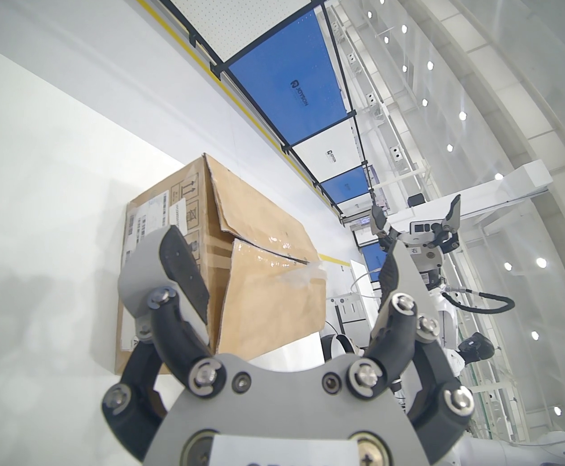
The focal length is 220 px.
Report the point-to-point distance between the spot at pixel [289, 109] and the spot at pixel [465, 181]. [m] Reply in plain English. ~5.61 m
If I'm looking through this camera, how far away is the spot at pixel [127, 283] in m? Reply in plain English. It's roughly 0.07 m from the lens.
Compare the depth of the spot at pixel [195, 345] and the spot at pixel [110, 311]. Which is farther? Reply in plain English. The spot at pixel [110, 311] is more distant.
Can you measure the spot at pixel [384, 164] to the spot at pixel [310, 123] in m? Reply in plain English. Best guess: 4.31 m.
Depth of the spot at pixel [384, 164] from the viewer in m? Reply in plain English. Roughly 6.20 m from the viewpoint.
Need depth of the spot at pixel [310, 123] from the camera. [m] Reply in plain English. 2.83 m from the camera.
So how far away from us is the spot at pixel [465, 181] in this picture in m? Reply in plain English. I'd say 5.45 m.
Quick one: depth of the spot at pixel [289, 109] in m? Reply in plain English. That's 2.60 m.
